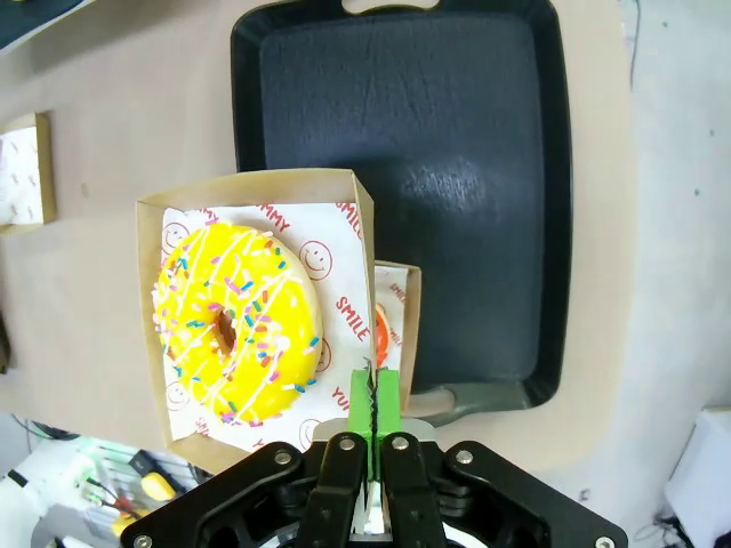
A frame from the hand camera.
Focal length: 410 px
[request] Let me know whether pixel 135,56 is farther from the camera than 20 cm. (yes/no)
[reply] Yes
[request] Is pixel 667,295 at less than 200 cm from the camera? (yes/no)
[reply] Yes
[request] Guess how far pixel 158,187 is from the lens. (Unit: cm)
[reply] Approximately 38 cm
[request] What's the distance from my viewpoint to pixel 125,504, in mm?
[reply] Approximately 704 mm
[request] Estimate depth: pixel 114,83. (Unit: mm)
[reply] Approximately 359 mm
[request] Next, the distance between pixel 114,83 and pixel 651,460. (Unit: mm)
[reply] Approximately 2048 mm
